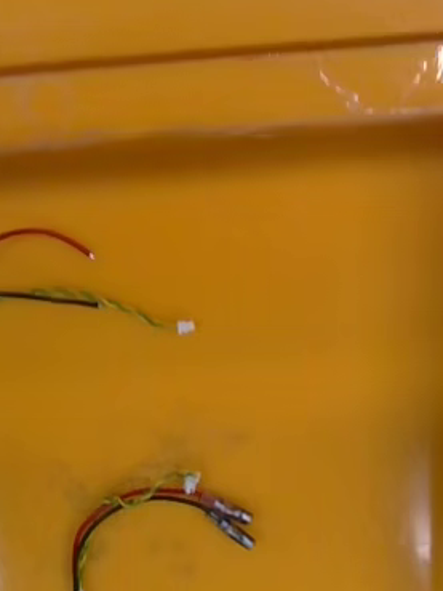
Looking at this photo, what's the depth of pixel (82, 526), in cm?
I'd say 24.5 centimeters.
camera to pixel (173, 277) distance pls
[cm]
I'd estimate 22.5 centimeters.
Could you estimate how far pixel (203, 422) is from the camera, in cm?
About 24.0 centimeters.
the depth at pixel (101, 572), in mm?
Its depth is about 252 millimeters.
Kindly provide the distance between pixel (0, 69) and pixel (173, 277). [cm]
Close to 9.9 centimeters.
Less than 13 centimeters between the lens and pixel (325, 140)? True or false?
false
